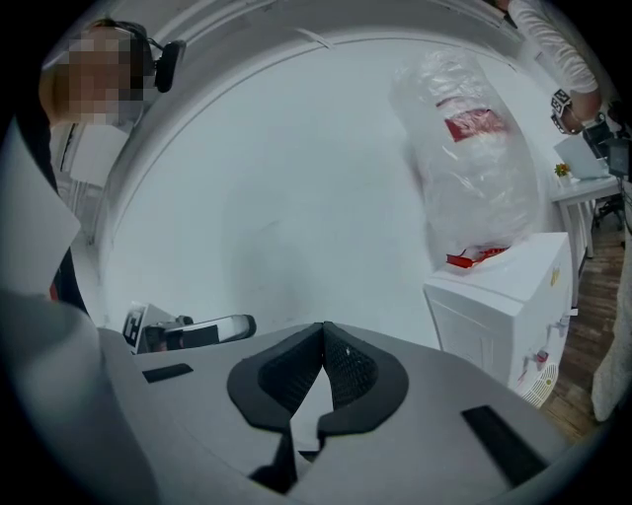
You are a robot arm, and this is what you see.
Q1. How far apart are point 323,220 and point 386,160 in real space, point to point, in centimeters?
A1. ~26.9 cm

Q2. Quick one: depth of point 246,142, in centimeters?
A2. ~45.2 cm

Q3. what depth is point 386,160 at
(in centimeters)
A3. ~38.6 cm

